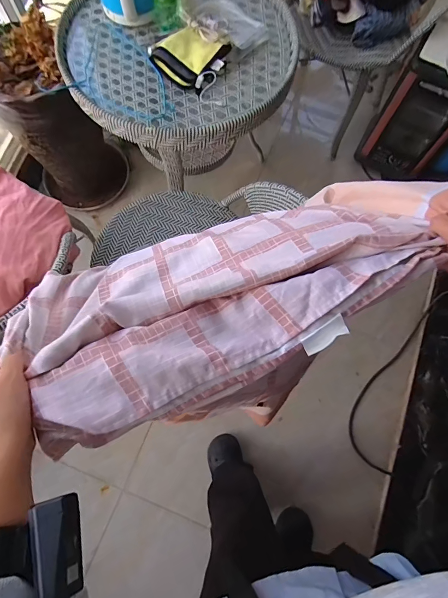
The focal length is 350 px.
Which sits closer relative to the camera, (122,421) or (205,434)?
(122,421)

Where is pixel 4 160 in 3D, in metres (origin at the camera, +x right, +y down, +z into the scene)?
(-0.779, -0.490, 1.248)

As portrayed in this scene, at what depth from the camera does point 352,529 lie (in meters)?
1.054

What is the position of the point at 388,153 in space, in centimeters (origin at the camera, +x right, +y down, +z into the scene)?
(61.7, -54.5, 132.1)

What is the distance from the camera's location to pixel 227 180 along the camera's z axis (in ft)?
5.048

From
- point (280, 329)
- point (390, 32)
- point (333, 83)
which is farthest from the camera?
point (333, 83)

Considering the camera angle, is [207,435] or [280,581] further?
[207,435]

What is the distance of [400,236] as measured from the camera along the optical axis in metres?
0.368

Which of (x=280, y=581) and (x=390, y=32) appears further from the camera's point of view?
(x=390, y=32)

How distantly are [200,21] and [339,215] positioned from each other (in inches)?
27.80

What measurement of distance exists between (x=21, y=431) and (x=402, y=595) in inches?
13.06

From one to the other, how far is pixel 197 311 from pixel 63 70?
2.580ft

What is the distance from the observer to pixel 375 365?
1.219m

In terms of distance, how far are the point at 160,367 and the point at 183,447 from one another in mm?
926

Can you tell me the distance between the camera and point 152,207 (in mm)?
946

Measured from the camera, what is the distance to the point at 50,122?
111.6 centimetres

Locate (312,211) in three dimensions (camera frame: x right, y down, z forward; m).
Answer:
(0.122, -0.122, 0.487)

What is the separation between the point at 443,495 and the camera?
102.2 cm

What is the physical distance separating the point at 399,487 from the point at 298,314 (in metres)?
1.003

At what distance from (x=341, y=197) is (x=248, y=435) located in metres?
0.872

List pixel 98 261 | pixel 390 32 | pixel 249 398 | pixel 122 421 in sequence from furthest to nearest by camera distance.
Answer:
pixel 390 32 > pixel 98 261 > pixel 249 398 > pixel 122 421

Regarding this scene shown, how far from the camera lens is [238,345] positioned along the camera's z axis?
0.360 meters

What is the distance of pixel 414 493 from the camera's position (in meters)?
1.040
